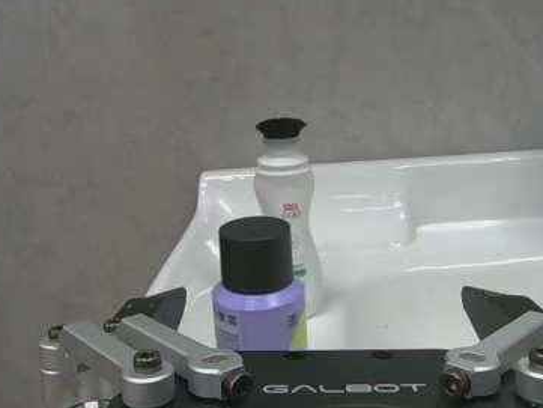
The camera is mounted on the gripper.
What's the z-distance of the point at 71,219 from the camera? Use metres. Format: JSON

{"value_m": 0.680}

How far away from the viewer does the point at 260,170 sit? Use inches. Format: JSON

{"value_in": 16.4}

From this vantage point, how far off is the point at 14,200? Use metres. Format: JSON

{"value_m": 0.678}

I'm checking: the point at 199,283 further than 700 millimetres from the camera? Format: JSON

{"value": false}

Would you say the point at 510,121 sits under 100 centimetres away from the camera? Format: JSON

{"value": true}

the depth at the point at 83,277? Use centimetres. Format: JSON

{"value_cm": 70.0}

